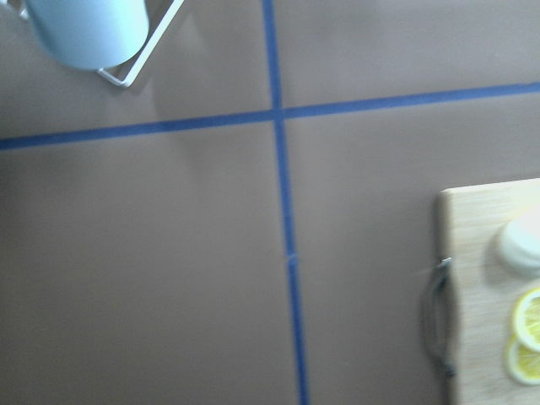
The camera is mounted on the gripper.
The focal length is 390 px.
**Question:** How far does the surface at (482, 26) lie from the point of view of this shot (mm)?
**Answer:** approx. 384 mm

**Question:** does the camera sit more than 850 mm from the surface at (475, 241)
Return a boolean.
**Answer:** false

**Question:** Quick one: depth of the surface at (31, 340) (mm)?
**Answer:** approx. 379 mm

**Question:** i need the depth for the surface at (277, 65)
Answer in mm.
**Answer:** approx. 377 mm

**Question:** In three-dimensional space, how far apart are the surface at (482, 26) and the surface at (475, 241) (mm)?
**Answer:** approx. 211 mm

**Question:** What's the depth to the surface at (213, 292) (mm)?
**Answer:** approx. 384 mm

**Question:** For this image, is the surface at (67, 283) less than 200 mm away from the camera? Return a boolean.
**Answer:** false

